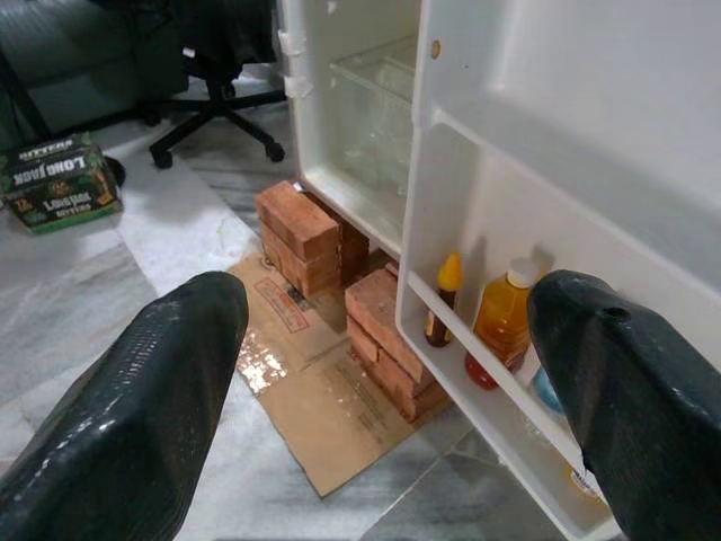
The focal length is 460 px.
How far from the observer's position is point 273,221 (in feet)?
3.23

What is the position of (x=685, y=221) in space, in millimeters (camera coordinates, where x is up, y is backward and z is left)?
(30, -297, -208)

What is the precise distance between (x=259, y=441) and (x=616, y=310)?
33.40 inches

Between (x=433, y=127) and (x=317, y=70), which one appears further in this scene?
(x=317, y=70)

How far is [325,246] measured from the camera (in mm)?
951

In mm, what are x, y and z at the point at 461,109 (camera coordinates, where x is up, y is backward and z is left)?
(140, -407, -86)

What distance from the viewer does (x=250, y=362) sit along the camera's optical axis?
93.1cm

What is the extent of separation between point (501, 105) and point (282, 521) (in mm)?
700

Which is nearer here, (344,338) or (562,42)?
(562,42)

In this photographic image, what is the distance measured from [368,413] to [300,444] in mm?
137

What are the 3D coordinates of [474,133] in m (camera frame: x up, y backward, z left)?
(0.112, -0.384, -0.092)

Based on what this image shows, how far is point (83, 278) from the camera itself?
1.10 metres

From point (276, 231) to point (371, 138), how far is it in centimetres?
28.9

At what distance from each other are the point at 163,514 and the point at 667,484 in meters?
0.07

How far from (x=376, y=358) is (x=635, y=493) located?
79.0 centimetres

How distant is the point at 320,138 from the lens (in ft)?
3.06

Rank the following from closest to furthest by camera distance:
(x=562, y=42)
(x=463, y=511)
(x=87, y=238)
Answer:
(x=562, y=42)
(x=463, y=511)
(x=87, y=238)

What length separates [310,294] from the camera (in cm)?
102.0

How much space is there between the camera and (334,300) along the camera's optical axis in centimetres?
103.6

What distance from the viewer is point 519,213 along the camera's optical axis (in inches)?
18.62

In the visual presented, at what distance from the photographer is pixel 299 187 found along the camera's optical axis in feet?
3.34

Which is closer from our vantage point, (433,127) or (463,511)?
(433,127)

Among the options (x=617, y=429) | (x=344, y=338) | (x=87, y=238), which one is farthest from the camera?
(x=87, y=238)
